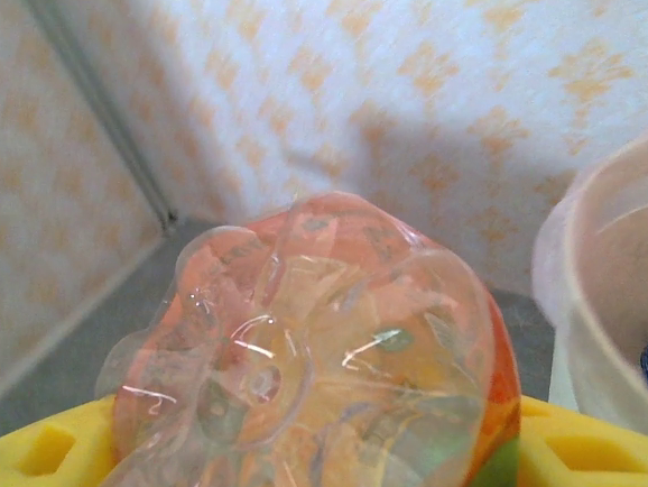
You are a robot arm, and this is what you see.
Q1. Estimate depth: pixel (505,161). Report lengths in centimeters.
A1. 45.3 cm

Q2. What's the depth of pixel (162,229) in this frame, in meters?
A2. 0.910 m

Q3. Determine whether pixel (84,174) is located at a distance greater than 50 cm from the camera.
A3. yes

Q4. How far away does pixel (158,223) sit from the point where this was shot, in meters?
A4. 0.908 m

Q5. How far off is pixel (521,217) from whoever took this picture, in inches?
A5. 19.2 in

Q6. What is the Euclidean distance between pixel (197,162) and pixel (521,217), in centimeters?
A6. 52.2 cm

